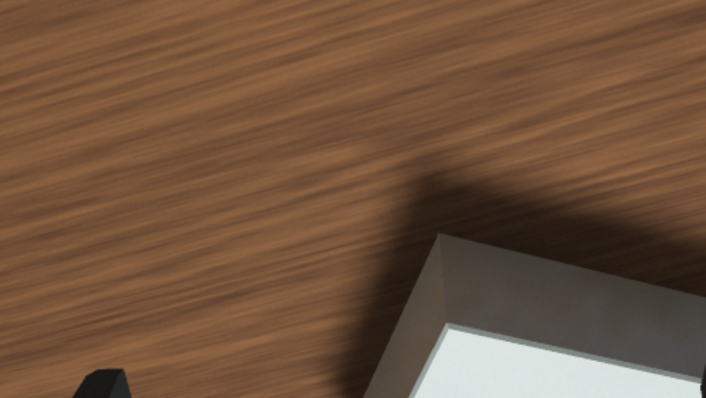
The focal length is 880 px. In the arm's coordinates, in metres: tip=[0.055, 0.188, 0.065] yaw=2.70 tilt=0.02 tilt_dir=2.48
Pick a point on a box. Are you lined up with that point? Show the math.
Box: pixel (595, 365)
Going straight down, the gripper lands at: (404, 75)
Error right in the image ≈ 0.038 m
Error up in the image ≈ -0.055 m
Image right, in the arm's axes = (cos(yaw), sin(yaw)) = (cos(2.70), sin(2.70)) = (-0.904, 0.427)
Image up, in the arm's axes = (-sin(yaw), cos(yaw)) = (-0.427, -0.904)
Move = error right · image right + error up · image up = 0.038 · (-0.904, 0.427) + (-0.055) · (-0.427, -0.904) = (-0.011, 0.066) m
Goal = tip + move = (0.055, 0.188) + (-0.011, 0.066) = (0.044, 0.254) m
Length of the move = √((-0.011)² + 0.066²) = 0.067 m
Lined up (within 0.02 m)? 0.067 ≥ 0.02, so no
